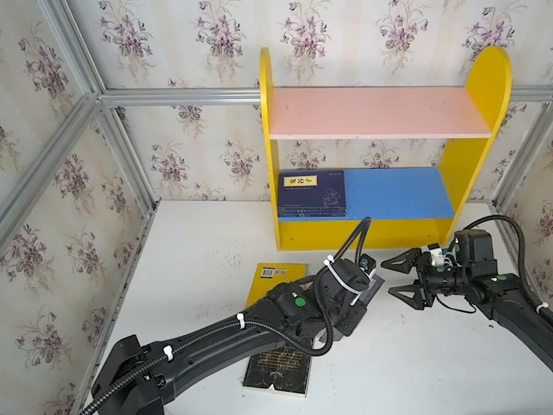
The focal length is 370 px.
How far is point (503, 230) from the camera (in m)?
1.219
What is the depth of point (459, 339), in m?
0.961
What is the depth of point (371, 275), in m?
0.705
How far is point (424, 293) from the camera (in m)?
0.750
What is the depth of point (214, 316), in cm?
95.9
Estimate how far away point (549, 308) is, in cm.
104.6
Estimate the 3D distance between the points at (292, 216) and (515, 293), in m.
0.576
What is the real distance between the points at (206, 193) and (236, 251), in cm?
28.0
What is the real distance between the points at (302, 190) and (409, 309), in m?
0.434
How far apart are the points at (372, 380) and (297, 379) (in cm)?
17.4
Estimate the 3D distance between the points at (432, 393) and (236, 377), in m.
0.453
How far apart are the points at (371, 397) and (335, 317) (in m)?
0.333
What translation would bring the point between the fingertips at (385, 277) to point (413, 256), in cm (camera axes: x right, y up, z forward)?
4.3, 5.0, -7.1
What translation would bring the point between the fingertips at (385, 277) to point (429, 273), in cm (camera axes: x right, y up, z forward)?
7.4, 1.6, -7.7
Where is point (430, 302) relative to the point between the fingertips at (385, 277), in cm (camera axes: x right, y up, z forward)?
8.1, -4.6, -5.7
